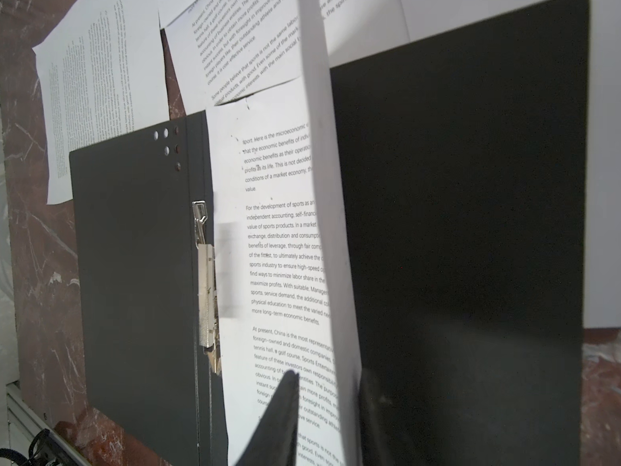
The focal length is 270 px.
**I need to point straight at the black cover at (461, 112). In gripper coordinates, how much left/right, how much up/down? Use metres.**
right 0.067 m; up 0.076 m

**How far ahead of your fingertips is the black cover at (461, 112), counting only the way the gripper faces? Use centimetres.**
7.6 cm

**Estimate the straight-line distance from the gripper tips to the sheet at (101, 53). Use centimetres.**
39.8 cm

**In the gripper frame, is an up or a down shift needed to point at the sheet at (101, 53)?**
up

